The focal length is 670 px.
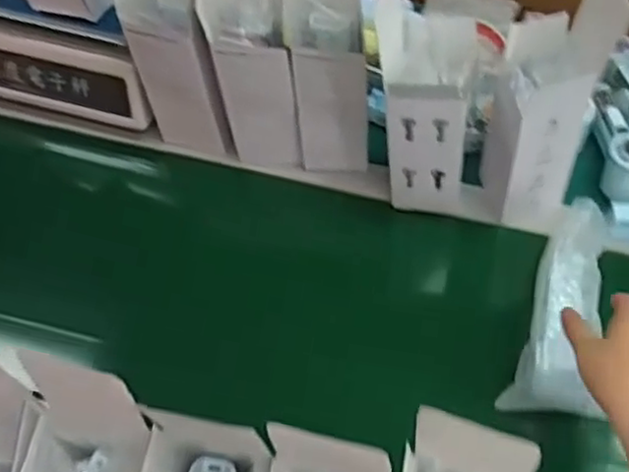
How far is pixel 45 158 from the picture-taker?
1.066 meters

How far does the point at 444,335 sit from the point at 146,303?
19.06 inches

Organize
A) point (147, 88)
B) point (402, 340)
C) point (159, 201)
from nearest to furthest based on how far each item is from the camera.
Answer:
point (147, 88)
point (402, 340)
point (159, 201)

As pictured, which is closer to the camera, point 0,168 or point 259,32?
point 259,32

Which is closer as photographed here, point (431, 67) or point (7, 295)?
point (431, 67)

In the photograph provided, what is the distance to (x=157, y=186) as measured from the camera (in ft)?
3.379

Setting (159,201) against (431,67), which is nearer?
(431,67)

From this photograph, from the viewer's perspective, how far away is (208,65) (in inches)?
27.11

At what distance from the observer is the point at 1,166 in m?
1.071

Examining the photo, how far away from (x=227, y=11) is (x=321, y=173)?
0.189 meters

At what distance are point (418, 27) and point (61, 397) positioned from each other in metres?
0.422

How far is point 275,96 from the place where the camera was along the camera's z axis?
69.3 cm

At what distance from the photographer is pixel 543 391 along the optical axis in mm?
550

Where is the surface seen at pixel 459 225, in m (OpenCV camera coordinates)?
(0.172, -0.012, 0.783)

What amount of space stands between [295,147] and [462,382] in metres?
0.359

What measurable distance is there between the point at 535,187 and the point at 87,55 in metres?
0.501

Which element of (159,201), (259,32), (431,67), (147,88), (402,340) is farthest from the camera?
(159,201)

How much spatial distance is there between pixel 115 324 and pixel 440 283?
0.534 metres

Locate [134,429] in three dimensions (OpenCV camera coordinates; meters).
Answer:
(-0.104, 0.115, 0.410)

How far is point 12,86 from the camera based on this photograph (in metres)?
0.840

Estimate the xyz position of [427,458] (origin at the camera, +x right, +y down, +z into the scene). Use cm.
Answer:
(6.9, 13.7, 39.6)

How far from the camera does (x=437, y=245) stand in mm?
806

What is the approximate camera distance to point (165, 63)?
2.354 ft
